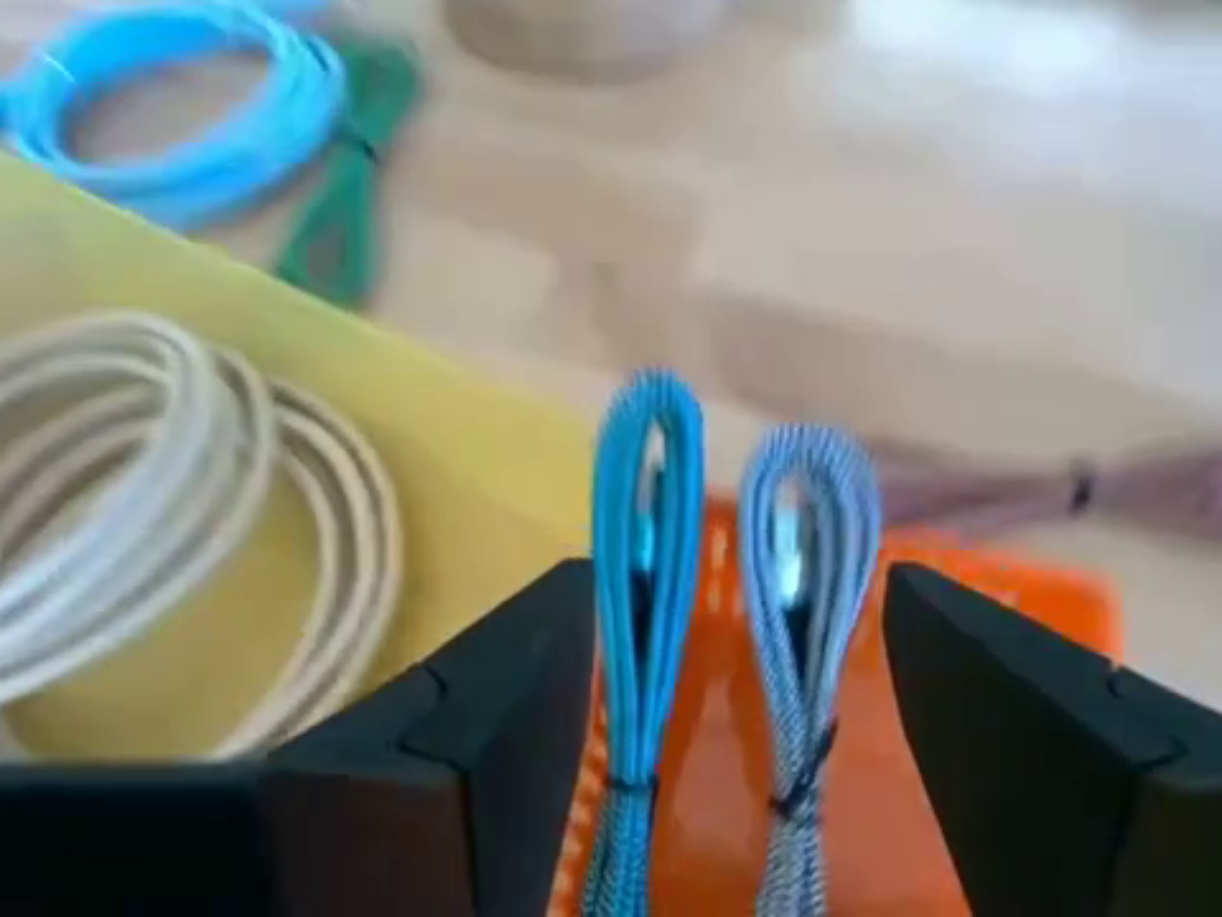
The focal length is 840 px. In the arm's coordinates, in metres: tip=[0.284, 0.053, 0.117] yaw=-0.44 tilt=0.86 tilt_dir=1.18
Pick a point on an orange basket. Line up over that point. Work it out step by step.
Orange basket: pixel (892, 877)
Where the gripper would land: (742, 763)
Offset right in the picture ≈ 0.027 m
Offset up in the picture ≈ -0.030 m
Picture right, in the arm's axes = (cos(yaw), sin(yaw)) = (cos(-0.44), sin(-0.44)) = (0.905, -0.426)
Picture up, in the arm's axes = (-sin(yaw), cos(yaw)) = (0.426, 0.905)
Move = offset right * picture right + offset up * picture up = 0.027 * (0.905, -0.426) + (-0.030) * (0.426, 0.905) = (0.012, -0.039) m
Target = tip + move = (0.284, 0.053) + (0.012, -0.039) = (0.296, 0.014) m
Distance to move = sqrt(0.012^2 + (-0.039)^2) = 0.041 m
Lined up before the move (within 0.02 m)? 0.041 >= 0.02, so no
